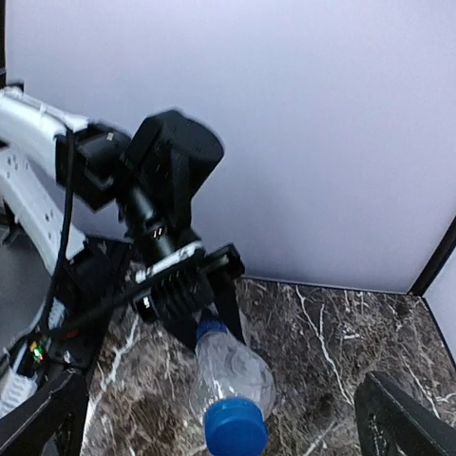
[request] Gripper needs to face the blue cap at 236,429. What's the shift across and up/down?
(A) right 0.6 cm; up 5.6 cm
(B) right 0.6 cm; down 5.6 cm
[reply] B
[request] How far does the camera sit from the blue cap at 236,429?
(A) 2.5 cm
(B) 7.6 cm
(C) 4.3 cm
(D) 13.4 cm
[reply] D
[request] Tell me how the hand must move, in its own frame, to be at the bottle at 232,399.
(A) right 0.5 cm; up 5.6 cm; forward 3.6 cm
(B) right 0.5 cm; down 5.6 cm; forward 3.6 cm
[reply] B
